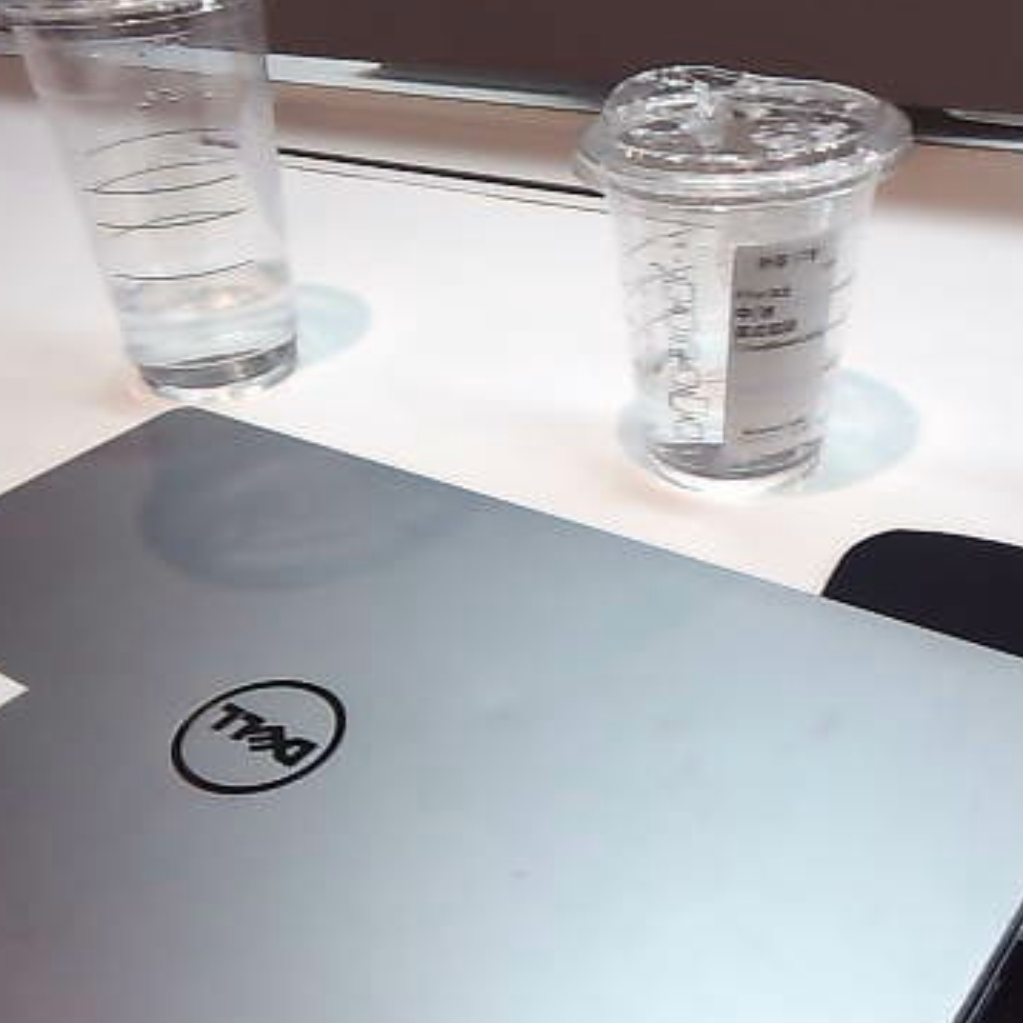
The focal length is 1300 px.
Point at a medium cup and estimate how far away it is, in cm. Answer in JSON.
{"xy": [741, 178], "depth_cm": 34.7}
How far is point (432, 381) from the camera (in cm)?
49.8
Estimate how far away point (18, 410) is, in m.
0.500
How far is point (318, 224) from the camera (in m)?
0.655
